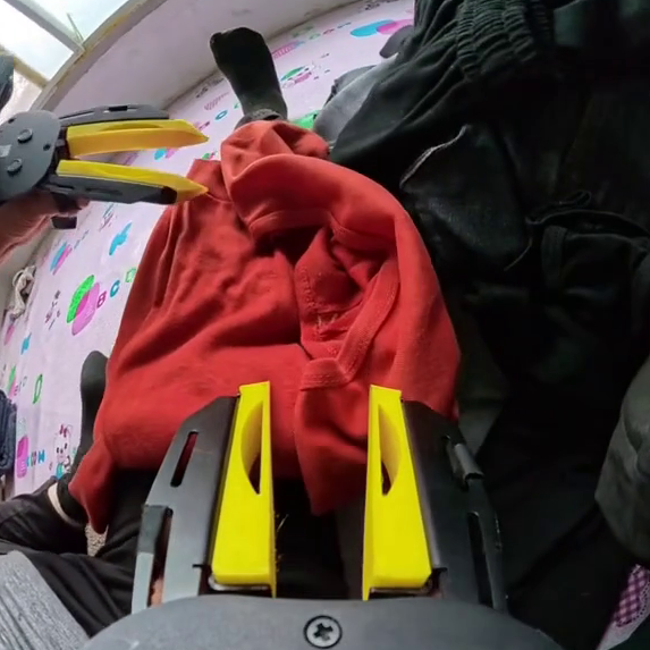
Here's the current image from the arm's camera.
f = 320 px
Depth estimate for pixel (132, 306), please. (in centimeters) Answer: 32.1
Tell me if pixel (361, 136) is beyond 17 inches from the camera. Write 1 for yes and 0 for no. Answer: 0
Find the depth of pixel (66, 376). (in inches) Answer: 32.2
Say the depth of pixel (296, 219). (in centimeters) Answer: 32.2
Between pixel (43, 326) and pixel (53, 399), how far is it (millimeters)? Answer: 503
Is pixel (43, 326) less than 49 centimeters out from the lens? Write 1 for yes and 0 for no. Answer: 0
